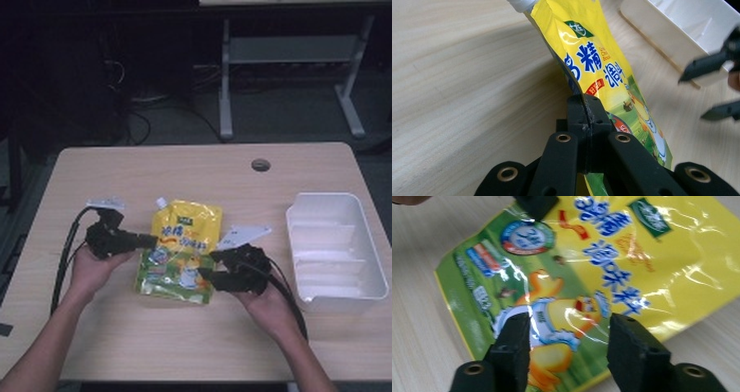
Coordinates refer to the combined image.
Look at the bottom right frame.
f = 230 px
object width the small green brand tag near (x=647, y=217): 1.4 cm
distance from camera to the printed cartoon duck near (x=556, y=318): 15.2 cm
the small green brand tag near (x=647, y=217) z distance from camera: 15.5 cm
